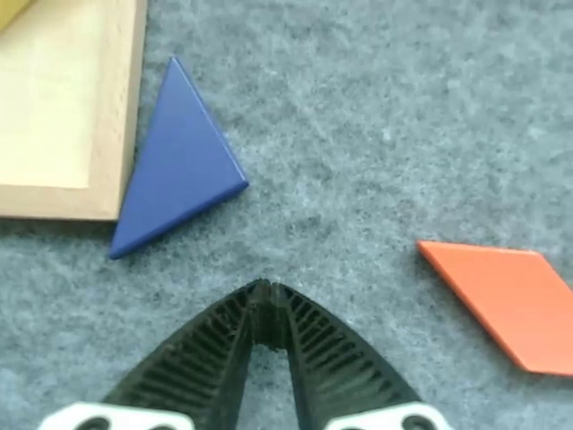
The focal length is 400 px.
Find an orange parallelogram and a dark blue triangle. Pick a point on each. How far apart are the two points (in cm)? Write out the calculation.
Orange parallelogram: pixel (511, 300), depth ≈ 12.1 cm
Dark blue triangle: pixel (175, 161), depth ≈ 12.3 cm
Gap in the image plane ≈ 10.9 cm
Depth gap = 12.3 - 12.1 = 0.2 cm
Distance = √(gap in the image plane² + depth gap²) = √(10.9² + 0.2²) = 10.9 cm
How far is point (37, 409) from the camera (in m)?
0.12
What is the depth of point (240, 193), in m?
0.13
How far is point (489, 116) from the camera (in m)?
0.14
